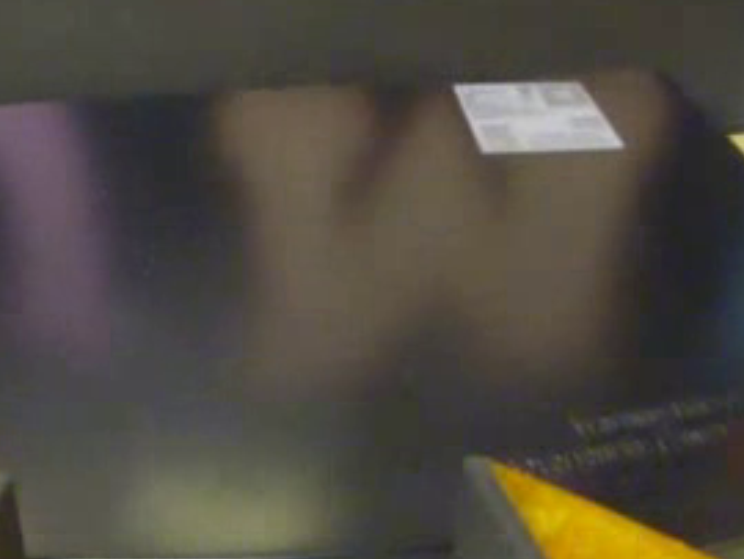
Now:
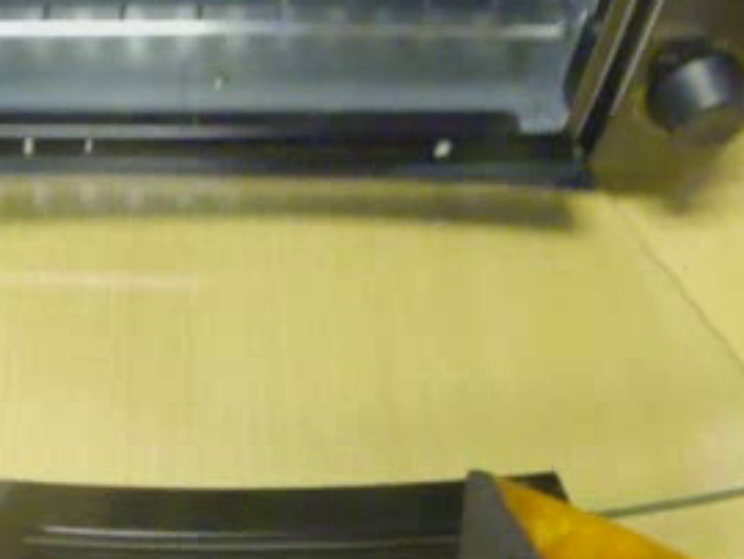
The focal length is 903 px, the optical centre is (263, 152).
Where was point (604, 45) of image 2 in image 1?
out of view
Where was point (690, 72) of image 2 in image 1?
out of view
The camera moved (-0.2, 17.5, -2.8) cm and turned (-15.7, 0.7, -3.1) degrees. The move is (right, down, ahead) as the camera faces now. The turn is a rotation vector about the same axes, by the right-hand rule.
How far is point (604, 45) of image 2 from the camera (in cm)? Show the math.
Match in image 1: out of view, so can't triangulate
Depth ≈ 27.7 cm
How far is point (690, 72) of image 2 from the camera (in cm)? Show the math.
Match in image 1: out of view, so can't triangulate
Depth ≈ 27.1 cm
